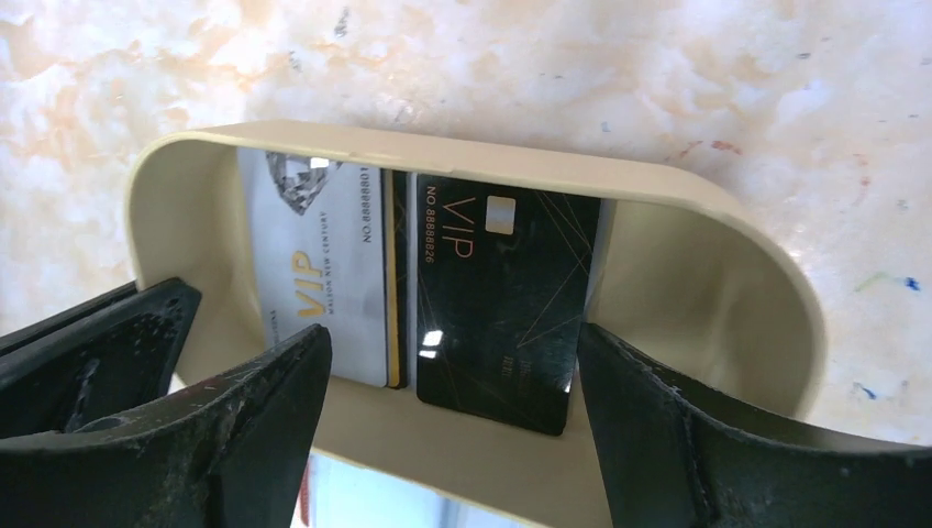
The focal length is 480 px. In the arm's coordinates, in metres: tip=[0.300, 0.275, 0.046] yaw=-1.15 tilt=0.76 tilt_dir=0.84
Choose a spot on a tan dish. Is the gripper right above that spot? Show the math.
Tan dish: at (703, 296)
Where the gripper would land: (458, 329)
Error right in the picture ≈ 0.072 m
Error up in the picture ≈ 0.014 m
Picture right, in the arm's axes = (cos(yaw), sin(yaw)) = (cos(-1.15), sin(-1.15)) = (0.408, -0.913)
Picture up, in the arm's axes = (-sin(yaw), cos(yaw)) = (0.913, 0.408)
Move = error right × picture right + error up × picture up = 0.072 × (0.408, -0.913) + 0.014 × (0.913, 0.408) = (0.042, -0.060) m
New position = tip + move = (0.300, 0.275) + (0.042, -0.060) = (0.342, 0.215) m
Length of the move = √(0.042² + (-0.060)²) = 0.073 m
Lined up (within 0.02 m)? 0.073 ≥ 0.02, so no
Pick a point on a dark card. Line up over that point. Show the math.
Dark card: at (506, 237)
Where the gripper would land: (458, 329)
Error right in the picture ≈ 0.016 m
Error up in the picture ≈ 0.031 m
Picture right, in the arm's axes = (cos(yaw), sin(yaw)) = (cos(-1.15), sin(-1.15)) = (0.408, -0.913)
Picture up, in the arm's axes = (-sin(yaw), cos(yaw)) = (0.913, 0.408)
Move = error right × picture right + error up × picture up = 0.016 × (0.408, -0.913) + 0.031 × (0.913, 0.408) = (0.035, -0.002) m
New position = tip + move = (0.300, 0.275) + (0.035, -0.002) = (0.335, 0.273) m
Length of the move = √(0.035² + (-0.002)²) = 0.035 m
Lined up to begin with (within 0.02 m)? 0.035 ≥ 0.02, so no
